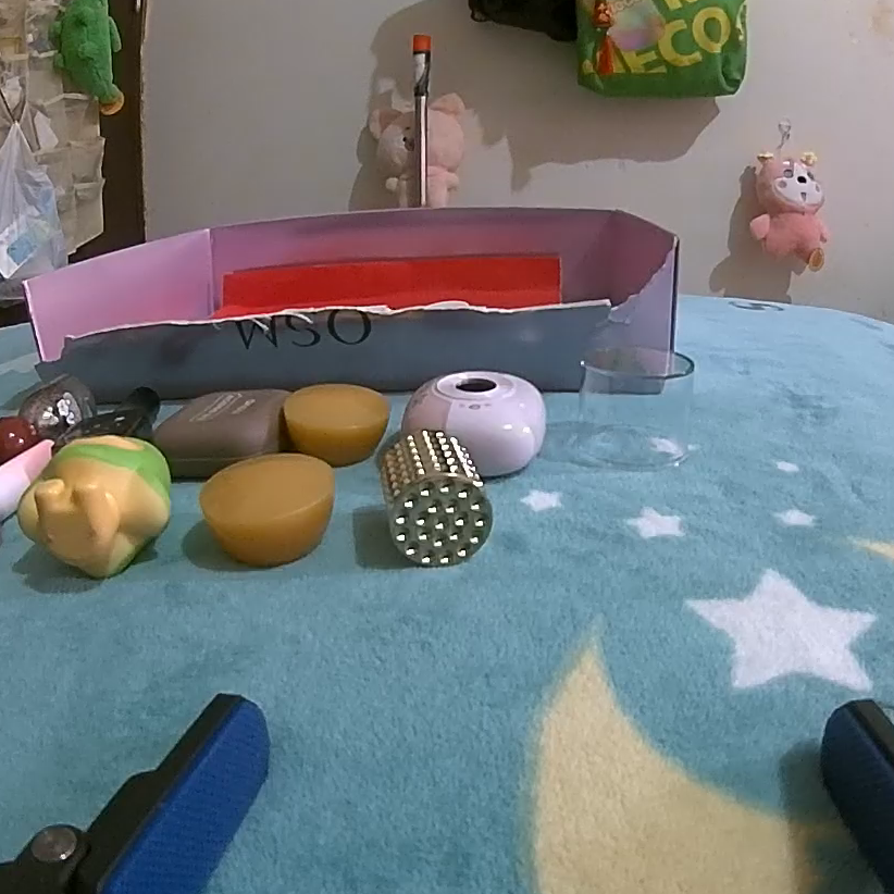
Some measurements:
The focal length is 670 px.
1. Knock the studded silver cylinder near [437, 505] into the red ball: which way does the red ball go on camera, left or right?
Left.
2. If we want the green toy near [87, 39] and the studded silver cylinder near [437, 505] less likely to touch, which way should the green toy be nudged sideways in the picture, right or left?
Left.
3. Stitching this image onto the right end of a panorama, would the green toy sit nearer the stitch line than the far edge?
Yes.
